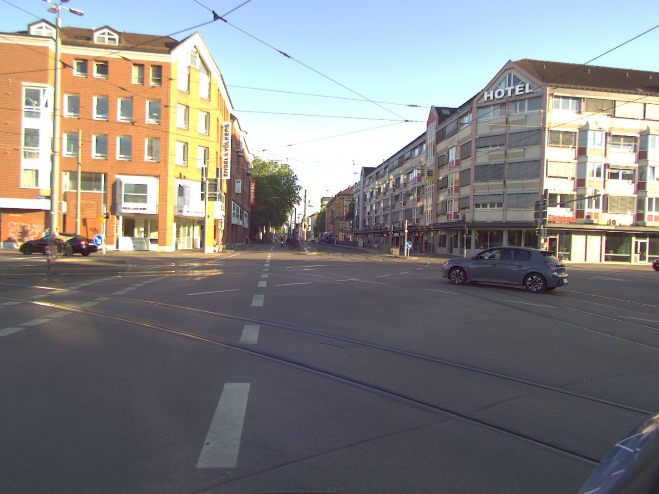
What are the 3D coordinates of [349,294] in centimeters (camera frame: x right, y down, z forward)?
(51, 117, 1055)

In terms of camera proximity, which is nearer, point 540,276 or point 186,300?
point 186,300

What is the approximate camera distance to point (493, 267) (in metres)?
14.4

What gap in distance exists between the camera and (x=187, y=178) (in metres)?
37.1

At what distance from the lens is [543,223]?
3819 cm

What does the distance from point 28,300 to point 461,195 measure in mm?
45841

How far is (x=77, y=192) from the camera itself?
32.4 m

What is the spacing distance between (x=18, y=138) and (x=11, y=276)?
26937 mm

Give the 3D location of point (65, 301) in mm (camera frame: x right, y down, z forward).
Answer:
(-5369, 1078, 7981)

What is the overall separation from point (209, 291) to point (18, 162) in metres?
32.1

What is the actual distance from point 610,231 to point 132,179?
168 ft

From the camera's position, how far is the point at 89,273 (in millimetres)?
13399

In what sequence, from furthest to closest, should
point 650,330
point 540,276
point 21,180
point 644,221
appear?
point 644,221 → point 21,180 → point 540,276 → point 650,330

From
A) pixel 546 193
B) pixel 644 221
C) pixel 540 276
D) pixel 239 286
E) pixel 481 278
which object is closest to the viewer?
pixel 239 286

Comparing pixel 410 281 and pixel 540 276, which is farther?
pixel 410 281

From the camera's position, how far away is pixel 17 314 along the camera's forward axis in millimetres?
6621

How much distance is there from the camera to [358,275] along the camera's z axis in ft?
53.4

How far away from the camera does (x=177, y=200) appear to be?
1416 inches

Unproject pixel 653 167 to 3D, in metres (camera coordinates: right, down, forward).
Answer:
(31.95, -7.60, 42.88)

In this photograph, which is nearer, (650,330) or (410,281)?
(650,330)

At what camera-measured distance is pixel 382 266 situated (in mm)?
23050

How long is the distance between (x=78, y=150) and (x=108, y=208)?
5060 millimetres

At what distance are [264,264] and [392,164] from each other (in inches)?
2385
